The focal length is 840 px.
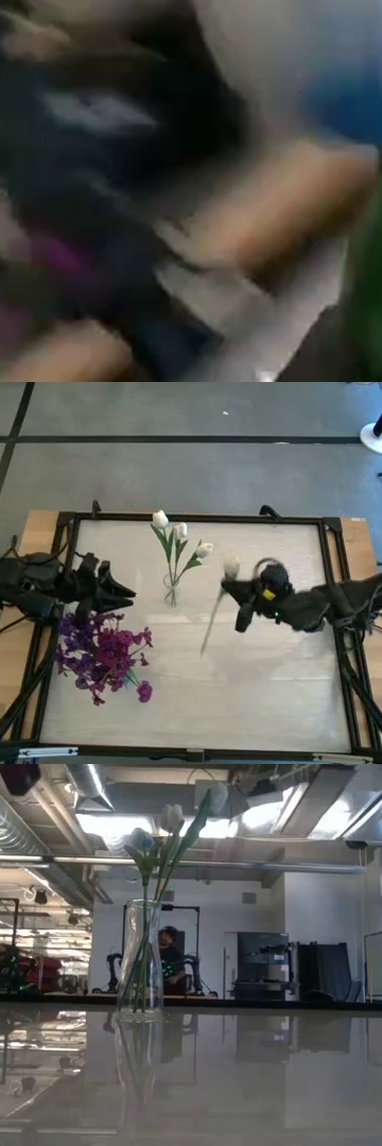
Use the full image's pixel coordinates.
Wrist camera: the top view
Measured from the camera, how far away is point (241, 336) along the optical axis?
26.77 inches

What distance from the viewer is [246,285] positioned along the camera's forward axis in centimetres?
69.5

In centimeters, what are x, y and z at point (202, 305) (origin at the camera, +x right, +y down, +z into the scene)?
(1.2, 9.5, 69.6)

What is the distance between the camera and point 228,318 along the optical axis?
68.8cm

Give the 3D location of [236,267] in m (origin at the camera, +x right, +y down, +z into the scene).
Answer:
(0.040, 0.065, 0.714)

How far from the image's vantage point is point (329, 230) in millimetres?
710

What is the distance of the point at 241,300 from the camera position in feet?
2.253

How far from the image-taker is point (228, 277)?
2.309ft

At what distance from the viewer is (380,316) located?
0.091 meters

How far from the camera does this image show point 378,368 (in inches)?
3.27

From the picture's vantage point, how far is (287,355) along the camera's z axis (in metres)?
0.632
